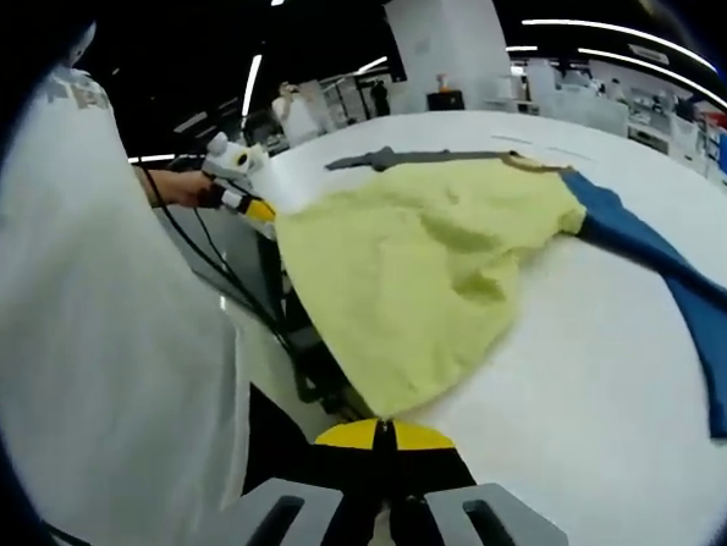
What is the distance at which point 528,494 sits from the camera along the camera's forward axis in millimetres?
64

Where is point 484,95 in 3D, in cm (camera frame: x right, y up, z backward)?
(130.6, 205.3, -219.7)

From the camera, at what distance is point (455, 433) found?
10.2 centimetres

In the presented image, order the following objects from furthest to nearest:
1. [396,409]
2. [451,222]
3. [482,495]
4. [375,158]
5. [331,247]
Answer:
[375,158]
[331,247]
[451,222]
[396,409]
[482,495]

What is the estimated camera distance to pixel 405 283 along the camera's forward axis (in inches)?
7.72

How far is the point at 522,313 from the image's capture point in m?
0.145

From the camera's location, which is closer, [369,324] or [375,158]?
[369,324]

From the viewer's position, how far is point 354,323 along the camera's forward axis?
0.591 ft

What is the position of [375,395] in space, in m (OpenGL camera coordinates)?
(0.006, -0.066, -0.130)

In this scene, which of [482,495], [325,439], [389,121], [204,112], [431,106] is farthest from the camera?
[204,112]

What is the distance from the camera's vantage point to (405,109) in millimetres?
3235

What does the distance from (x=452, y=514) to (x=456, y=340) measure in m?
0.108

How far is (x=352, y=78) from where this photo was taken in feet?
14.390

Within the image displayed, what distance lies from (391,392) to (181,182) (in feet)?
1.471

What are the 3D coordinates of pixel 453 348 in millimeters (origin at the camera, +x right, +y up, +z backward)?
(51, -42, -136)

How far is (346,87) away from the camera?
4497 millimetres

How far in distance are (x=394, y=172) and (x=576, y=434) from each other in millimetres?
401

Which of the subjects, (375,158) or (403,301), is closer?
(403,301)

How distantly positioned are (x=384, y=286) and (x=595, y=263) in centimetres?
18.6

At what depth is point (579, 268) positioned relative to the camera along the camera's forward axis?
0.157m

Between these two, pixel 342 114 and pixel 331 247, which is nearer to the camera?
pixel 331 247

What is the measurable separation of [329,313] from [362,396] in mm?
80

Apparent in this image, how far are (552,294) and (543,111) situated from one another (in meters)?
1.228
